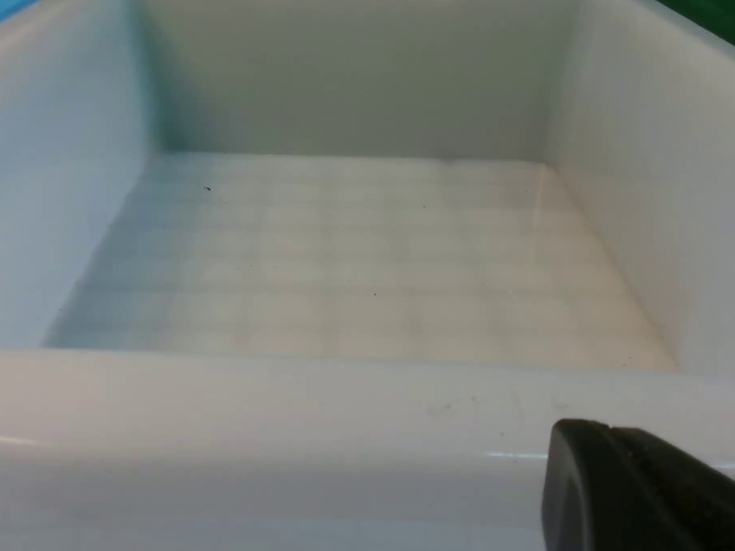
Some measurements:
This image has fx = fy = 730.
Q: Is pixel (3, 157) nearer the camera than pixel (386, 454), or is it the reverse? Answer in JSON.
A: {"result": "pixel (386, 454)"}
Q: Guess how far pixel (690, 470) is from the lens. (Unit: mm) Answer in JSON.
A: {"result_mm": 100}
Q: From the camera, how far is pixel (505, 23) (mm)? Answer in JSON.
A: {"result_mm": 567}
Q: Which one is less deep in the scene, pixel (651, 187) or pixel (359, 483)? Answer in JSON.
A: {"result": "pixel (359, 483)"}
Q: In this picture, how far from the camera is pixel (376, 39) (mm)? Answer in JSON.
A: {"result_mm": 569}
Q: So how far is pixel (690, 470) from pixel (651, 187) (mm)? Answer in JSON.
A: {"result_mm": 370}
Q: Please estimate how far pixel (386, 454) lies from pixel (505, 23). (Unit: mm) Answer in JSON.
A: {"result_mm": 505}
